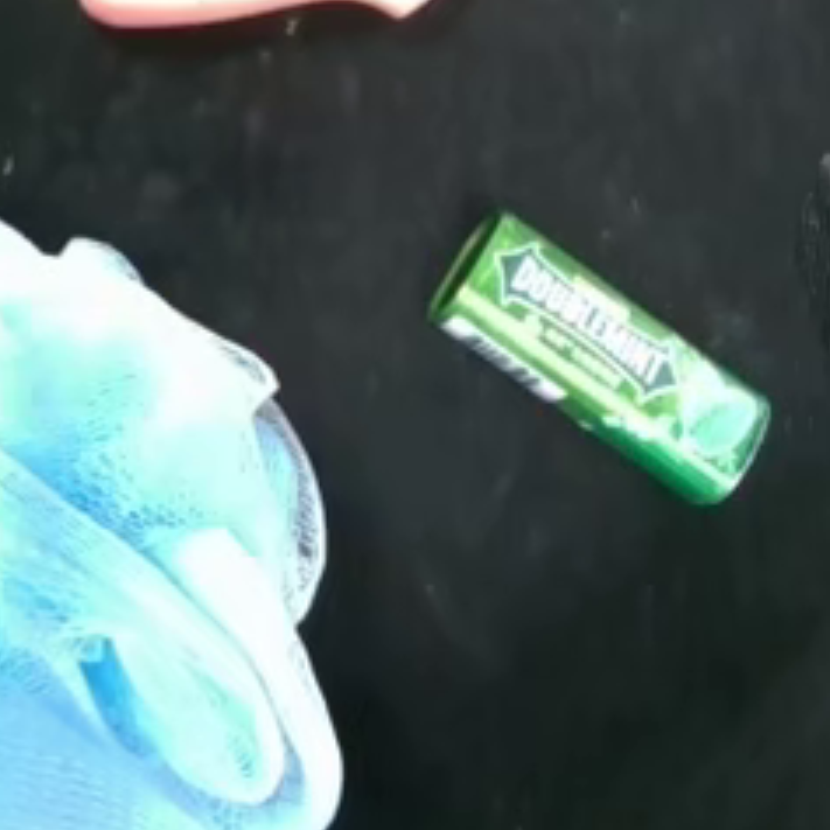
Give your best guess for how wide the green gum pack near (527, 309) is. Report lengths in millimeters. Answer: 29 millimeters
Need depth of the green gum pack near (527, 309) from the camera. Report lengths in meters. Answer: 0.257 meters
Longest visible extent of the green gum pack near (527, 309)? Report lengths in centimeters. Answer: 8.3 centimeters
